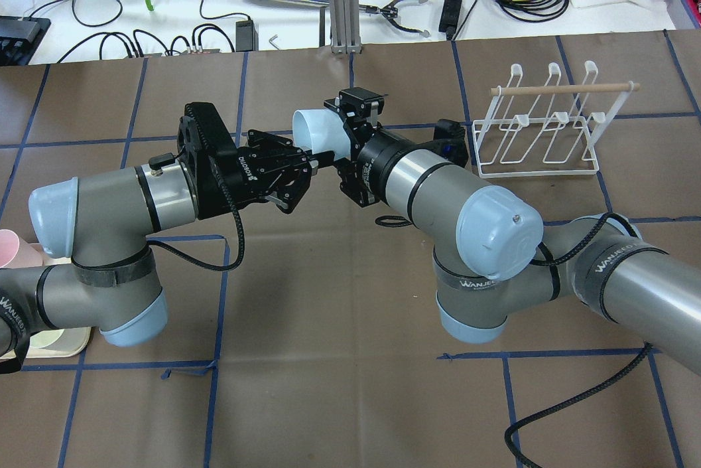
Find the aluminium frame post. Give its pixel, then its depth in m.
(345, 40), 1.037 m
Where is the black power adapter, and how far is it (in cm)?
(247, 41), 118.9 cm
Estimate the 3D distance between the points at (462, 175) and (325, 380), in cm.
46.7
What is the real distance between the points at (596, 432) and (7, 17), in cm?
170.9
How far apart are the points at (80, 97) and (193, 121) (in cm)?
77.8
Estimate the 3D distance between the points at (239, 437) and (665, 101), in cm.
105.9
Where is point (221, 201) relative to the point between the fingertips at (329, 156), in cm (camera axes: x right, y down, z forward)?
-11.8, 6.6, -8.7
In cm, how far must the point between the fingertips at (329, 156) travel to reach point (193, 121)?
19.1
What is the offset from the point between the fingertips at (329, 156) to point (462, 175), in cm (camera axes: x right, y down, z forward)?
13.1, 4.7, -16.2
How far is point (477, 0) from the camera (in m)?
1.229
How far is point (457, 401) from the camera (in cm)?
74.7
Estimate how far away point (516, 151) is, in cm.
93.8
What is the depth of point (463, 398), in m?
0.749
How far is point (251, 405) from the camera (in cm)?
76.8
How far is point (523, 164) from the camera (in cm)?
92.2
